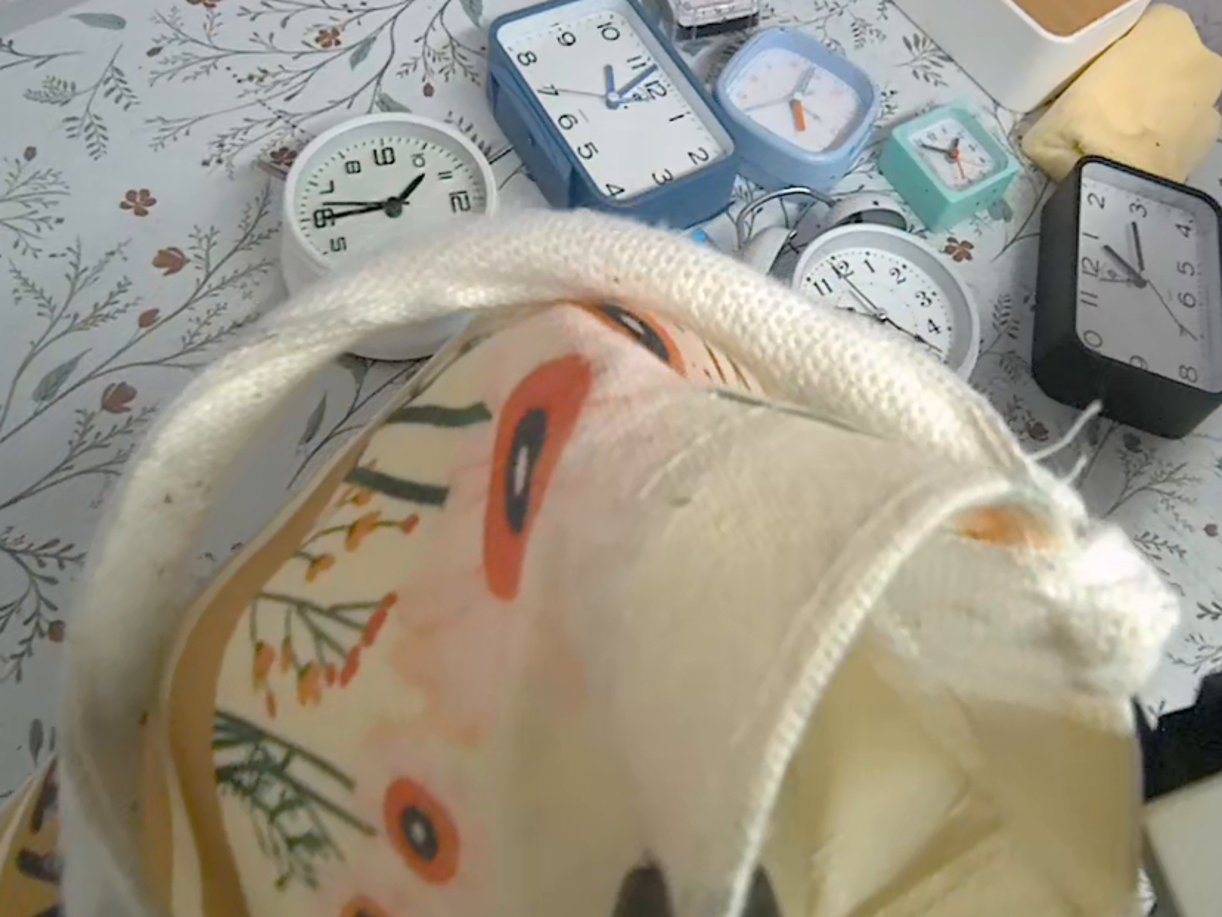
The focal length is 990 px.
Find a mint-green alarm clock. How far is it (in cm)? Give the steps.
Pixel: (951, 166)
Opposite edges: (912, 117), (985, 210)
Span in the image = √((985 - 912)² + (210 - 117)²) = 118 px
Actual span ≈ 7.0 cm
Distance from the camera = focal length · actual span / span in the image = 990 · 7.0 / 118 = 58.7 cm
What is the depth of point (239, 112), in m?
0.538
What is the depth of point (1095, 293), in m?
0.555
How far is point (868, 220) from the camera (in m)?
0.519
